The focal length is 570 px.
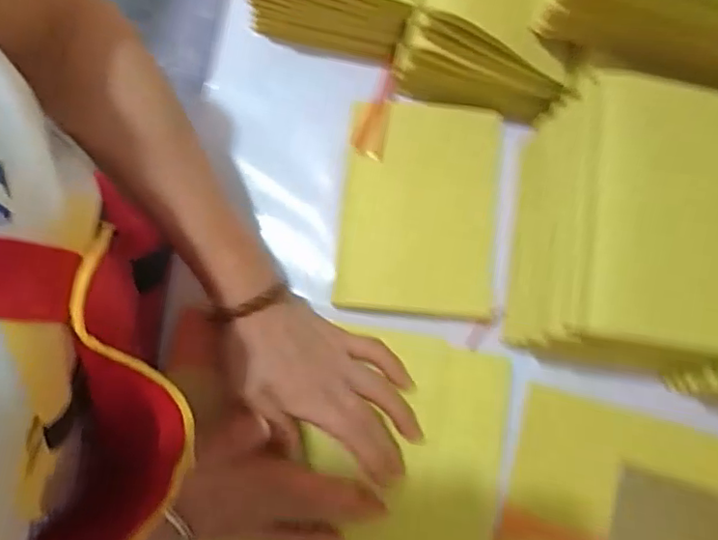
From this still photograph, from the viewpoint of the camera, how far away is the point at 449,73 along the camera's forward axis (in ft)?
1.352

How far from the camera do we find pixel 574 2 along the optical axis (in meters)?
0.331

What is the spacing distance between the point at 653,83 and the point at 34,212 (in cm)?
34.7

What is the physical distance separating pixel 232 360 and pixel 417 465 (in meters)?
0.143

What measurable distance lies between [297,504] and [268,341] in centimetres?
10.0

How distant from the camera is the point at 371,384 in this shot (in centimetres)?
37.6

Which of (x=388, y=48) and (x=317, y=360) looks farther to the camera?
(x=388, y=48)

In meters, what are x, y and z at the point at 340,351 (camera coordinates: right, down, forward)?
(-0.012, 0.053, 0.378)

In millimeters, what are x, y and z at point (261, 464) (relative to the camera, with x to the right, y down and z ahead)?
(-58, 114, 341)

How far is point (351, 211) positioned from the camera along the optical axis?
428 millimetres

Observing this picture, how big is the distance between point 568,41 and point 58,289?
33.8 cm

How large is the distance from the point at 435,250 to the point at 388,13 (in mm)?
171

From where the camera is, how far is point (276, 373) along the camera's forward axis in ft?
1.135

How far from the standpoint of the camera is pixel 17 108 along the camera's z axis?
0.659 ft

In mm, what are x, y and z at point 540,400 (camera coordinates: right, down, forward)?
(131, 94, 417)

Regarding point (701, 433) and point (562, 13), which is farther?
point (701, 433)

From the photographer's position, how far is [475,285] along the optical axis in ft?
1.374

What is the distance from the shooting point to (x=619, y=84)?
361 millimetres

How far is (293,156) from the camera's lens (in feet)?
1.912

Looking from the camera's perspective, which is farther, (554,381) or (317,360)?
(554,381)

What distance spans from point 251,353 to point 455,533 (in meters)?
0.174
